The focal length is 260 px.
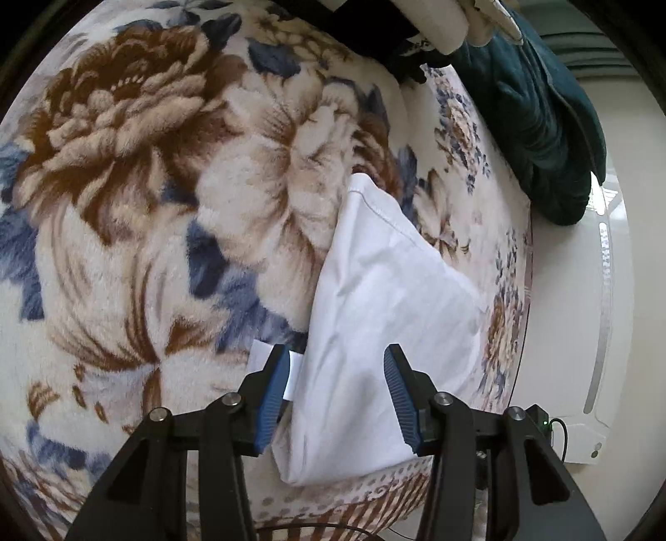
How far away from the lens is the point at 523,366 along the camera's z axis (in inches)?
25.86

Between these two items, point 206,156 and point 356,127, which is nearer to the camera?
point 206,156

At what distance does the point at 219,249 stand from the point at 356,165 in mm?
124

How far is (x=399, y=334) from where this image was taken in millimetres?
185

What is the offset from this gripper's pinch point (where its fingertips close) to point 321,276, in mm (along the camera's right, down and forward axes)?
(-8, -36, 24)

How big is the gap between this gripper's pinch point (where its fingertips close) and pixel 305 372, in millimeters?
29

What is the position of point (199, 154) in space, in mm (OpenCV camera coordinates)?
(-72, -66, 109)

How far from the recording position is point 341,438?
0.155 meters

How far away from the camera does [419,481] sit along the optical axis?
292 mm

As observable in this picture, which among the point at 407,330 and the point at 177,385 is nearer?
the point at 177,385

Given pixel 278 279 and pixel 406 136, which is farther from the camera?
pixel 406 136

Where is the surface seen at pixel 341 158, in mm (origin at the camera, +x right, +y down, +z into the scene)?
(5, -90, 173)

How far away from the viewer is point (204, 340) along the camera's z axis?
0.373ft

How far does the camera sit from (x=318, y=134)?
0.158m

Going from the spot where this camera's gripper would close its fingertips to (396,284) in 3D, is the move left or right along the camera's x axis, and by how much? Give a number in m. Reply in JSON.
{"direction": "right", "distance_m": 0.046}

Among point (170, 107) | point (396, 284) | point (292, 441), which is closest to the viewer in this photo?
point (170, 107)

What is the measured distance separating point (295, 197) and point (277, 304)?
6.6cm

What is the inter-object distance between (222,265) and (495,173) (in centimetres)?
52.1

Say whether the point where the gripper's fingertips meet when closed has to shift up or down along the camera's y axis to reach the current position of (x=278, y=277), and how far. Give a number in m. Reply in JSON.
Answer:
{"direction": "up", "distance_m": 0.036}

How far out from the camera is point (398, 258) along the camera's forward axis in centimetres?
18.3

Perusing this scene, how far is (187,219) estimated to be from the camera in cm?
10.8

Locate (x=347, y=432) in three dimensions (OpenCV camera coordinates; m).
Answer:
(0.009, 0.109, 0.157)

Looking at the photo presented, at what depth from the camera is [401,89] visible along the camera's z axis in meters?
0.228

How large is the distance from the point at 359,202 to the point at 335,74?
126 millimetres

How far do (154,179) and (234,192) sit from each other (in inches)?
1.77

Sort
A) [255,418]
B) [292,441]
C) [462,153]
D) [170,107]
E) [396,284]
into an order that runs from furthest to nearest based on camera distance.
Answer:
1. [462,153]
2. [396,284]
3. [292,441]
4. [170,107]
5. [255,418]

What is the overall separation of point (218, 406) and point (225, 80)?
0.575 feet
